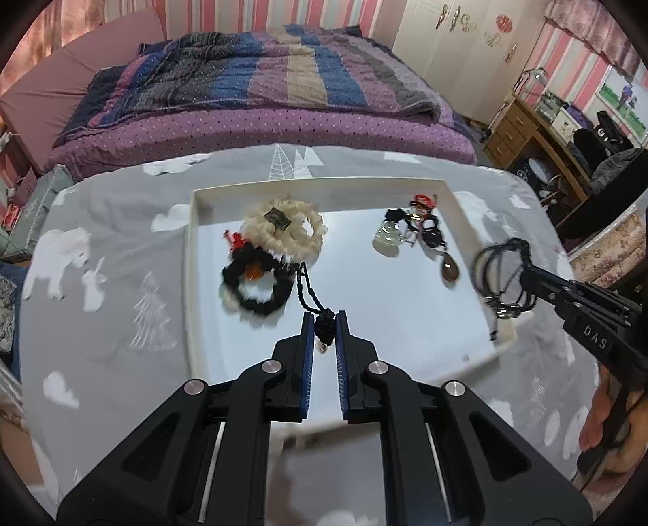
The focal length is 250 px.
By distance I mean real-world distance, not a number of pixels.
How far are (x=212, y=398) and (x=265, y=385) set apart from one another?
0.063ft

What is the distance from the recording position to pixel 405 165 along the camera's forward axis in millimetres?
359

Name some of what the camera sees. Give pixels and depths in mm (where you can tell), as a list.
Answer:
- pale glass pendant [387,241]
- shallow white rectangular tray [190,259]: 209 mm
- orange bead [254,271]: 230 mm
- brown teardrop stone [450,271]: 272 mm
- cream beaded bracelet [284,227]
- small black knotted cord pendant [326,324]

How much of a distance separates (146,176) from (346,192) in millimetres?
276

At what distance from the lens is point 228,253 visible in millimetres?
243

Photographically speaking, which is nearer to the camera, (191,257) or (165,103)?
(191,257)

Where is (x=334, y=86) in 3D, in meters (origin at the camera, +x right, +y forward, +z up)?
(0.047, 0.884, 0.729)

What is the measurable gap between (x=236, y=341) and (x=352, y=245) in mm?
155

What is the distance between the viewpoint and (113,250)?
0.216 meters

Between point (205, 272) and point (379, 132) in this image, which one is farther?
point (379, 132)

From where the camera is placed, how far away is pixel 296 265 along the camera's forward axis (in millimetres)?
243

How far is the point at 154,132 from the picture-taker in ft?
2.368

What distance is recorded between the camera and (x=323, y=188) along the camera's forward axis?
0.899 ft

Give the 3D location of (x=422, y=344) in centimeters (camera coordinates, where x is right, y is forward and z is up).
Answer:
(10.2, 23.3, -8.8)

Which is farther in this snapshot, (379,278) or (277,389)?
(379,278)

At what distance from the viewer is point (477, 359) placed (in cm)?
23.2

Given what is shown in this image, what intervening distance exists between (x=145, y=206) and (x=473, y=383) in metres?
0.441

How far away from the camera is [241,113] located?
797 millimetres
